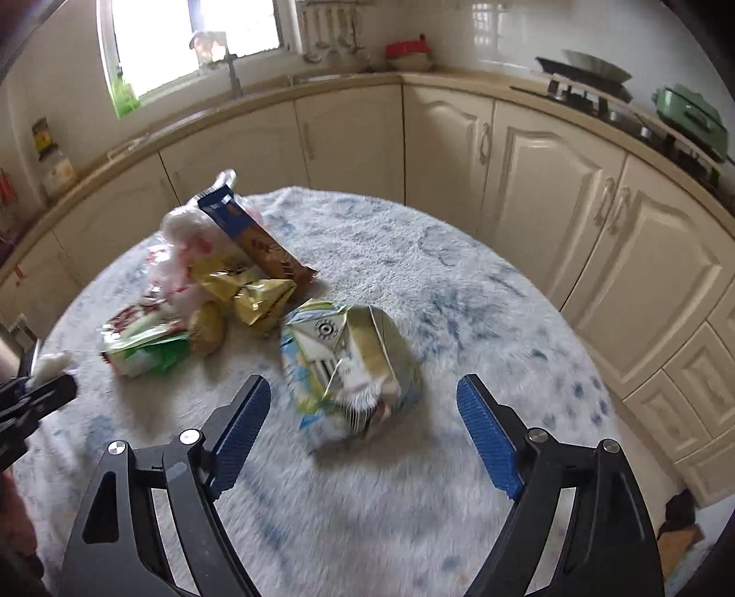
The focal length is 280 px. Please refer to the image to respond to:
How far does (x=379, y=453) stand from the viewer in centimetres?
12.0

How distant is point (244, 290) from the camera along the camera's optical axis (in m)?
0.17

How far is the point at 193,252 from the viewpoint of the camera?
0.608 ft

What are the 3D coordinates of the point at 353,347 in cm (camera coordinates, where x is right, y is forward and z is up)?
(-0.4, 12.7, -2.1)

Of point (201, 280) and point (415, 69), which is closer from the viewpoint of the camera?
point (201, 280)

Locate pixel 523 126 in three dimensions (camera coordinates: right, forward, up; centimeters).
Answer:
(44.6, 57.7, 48.1)

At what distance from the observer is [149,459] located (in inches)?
2.27

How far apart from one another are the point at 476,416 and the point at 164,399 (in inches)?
7.12

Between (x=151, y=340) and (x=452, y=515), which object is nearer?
(x=452, y=515)

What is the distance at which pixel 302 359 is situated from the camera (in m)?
0.13

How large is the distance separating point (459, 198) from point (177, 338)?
3.310 feet

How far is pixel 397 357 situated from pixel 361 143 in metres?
0.99

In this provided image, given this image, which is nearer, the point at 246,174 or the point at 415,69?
the point at 246,174

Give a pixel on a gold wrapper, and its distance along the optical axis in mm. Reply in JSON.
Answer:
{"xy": [250, 294], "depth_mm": 168}

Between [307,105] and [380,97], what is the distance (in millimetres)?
286

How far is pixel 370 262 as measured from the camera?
0.21 meters

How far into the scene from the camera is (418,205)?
1.17 meters

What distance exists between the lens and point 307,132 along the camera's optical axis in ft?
2.59
